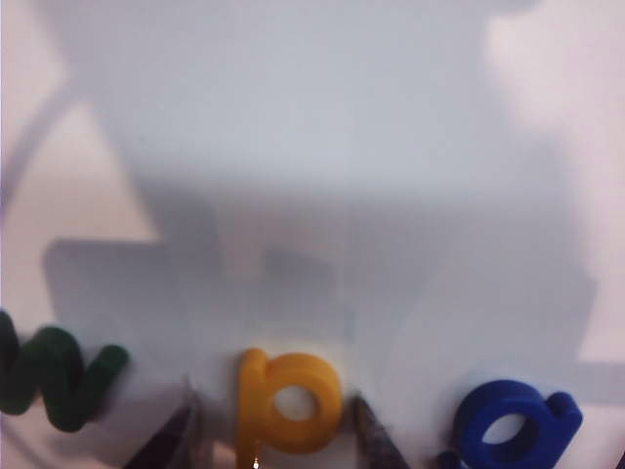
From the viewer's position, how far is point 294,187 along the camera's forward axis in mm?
83

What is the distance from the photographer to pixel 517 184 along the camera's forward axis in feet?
0.263

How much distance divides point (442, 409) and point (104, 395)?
75mm

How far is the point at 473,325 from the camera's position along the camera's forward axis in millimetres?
92

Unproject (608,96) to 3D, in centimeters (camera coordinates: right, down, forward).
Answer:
(4.8, -2.3, 7.4)

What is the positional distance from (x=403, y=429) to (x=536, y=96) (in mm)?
76

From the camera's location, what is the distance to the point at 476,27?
7.1 centimetres

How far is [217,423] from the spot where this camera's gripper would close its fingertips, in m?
0.020

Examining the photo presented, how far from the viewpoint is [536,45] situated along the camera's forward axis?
71mm

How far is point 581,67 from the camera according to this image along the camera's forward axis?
0.072m

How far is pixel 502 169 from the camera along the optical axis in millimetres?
79

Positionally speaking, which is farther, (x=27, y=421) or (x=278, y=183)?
(x=27, y=421)

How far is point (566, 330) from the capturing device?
91mm

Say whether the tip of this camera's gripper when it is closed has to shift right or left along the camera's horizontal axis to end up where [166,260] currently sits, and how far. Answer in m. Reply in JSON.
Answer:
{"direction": "left", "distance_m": 0.022}

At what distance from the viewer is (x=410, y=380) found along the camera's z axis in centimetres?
9.8

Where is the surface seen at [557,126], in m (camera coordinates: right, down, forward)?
(0.041, -0.018, 0.076)

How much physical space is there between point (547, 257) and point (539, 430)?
1.53 inches

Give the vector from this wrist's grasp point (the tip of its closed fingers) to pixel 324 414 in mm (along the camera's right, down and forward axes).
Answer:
(10, 2, 1)

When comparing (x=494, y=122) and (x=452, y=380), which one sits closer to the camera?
(x=494, y=122)

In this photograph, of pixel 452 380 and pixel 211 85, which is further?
pixel 452 380

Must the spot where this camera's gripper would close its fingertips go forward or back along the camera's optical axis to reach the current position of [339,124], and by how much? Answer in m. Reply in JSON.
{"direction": "back", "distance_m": 0.018}

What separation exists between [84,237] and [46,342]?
0.025m

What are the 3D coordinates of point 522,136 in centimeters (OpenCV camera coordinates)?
(3.5, -1.7, 7.7)

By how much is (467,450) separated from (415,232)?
0.172ft

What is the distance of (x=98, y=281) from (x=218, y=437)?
0.154 ft
